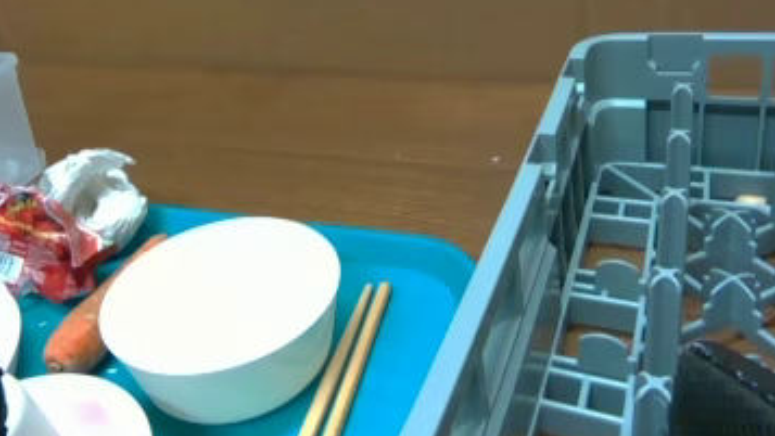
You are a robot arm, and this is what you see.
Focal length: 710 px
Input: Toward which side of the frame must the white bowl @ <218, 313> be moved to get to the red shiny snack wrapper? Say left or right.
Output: Left
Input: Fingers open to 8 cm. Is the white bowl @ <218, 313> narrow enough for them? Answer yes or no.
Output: No
